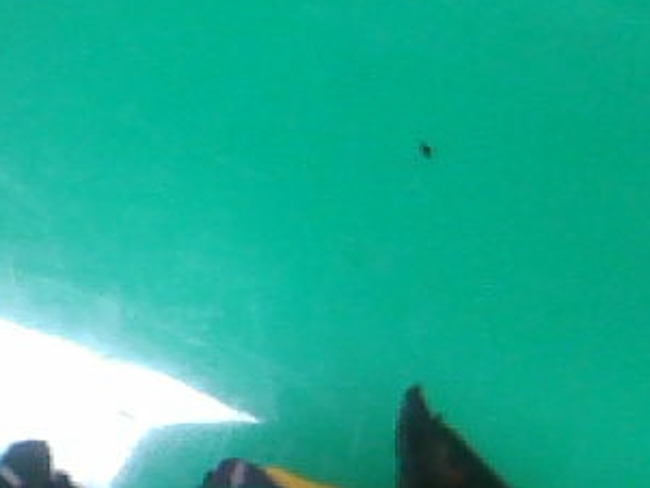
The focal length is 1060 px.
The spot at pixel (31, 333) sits nineteen centimetres from the camera.
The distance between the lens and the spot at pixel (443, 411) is twenty centimetres.
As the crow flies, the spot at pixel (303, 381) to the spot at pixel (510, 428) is four centimetres.
